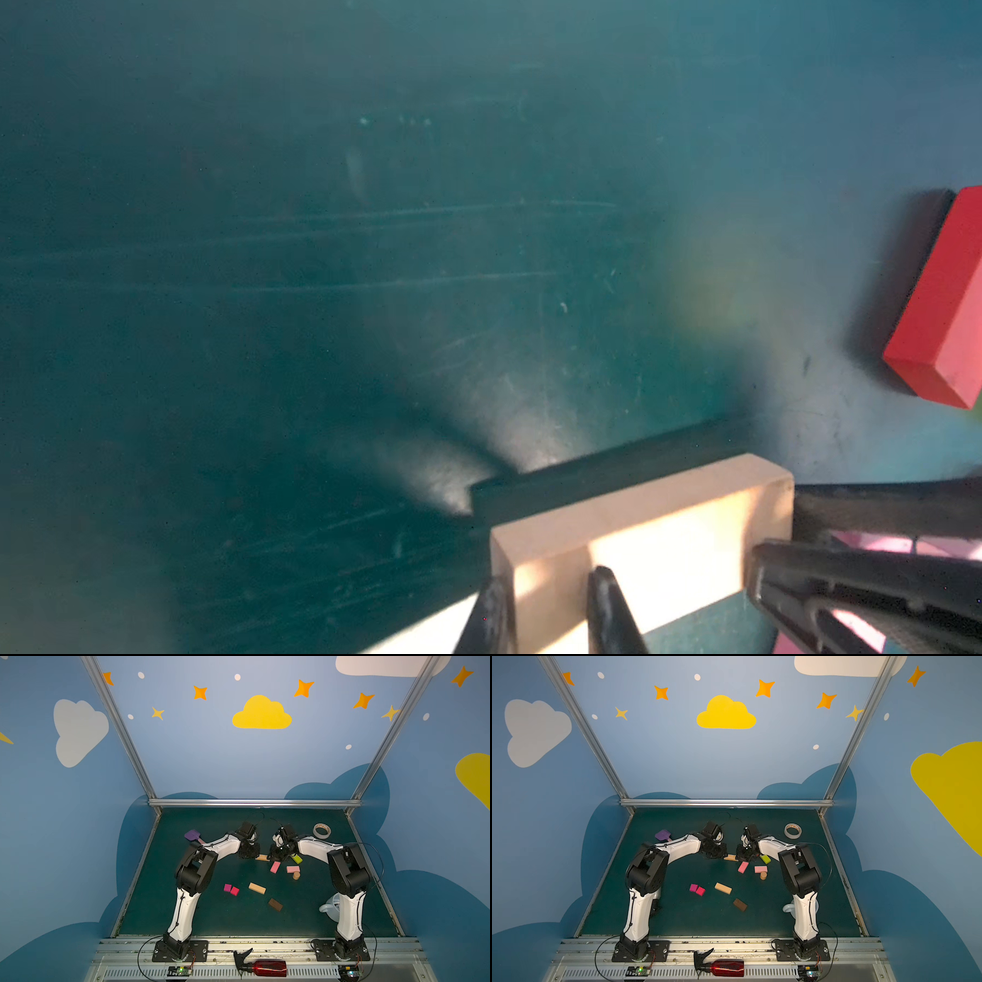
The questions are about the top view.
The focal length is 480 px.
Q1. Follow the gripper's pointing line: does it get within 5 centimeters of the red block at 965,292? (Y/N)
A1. N.

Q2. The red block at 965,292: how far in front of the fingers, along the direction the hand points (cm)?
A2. ~6.5 centimeters.

